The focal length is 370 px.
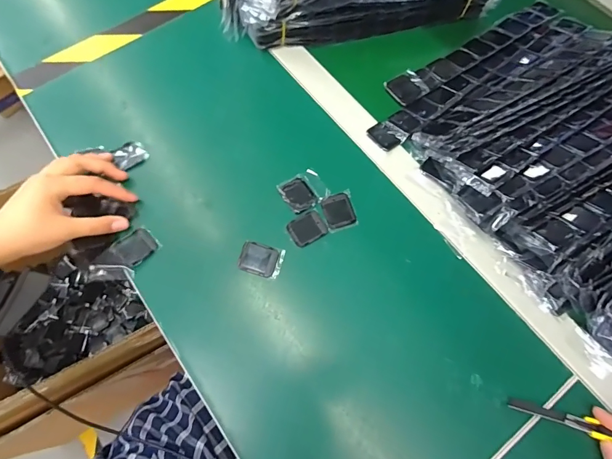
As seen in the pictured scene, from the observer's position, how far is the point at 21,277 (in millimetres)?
368

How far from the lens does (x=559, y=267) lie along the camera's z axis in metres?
0.384

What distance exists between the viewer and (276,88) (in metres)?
0.872

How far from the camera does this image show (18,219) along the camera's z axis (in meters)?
0.352

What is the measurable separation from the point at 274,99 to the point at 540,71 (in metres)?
0.562

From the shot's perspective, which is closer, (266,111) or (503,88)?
(503,88)

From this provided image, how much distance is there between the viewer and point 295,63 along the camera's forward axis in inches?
20.11

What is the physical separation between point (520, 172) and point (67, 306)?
83.3cm

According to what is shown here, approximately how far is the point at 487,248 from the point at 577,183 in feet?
0.374

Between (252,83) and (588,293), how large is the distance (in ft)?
2.503

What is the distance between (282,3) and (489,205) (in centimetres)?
33.2

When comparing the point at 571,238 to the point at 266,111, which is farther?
the point at 266,111

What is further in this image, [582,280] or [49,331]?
[49,331]

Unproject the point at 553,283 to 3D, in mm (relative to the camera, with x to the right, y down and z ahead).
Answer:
(250, 55, 379)

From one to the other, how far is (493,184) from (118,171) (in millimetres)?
413

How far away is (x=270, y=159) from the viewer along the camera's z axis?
3.230ft

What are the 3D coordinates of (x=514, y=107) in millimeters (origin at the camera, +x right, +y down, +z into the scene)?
(241, -141, 433)

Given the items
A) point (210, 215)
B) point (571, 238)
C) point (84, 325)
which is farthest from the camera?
point (210, 215)

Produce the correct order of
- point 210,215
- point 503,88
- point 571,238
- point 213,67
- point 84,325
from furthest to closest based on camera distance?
point 210,215
point 213,67
point 84,325
point 503,88
point 571,238

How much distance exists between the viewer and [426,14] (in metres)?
0.521

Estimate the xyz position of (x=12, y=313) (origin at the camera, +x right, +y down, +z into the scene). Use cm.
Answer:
(-28.5, 8.1, 36.3)

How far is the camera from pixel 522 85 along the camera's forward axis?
466 millimetres

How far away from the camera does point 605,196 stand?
0.400 meters
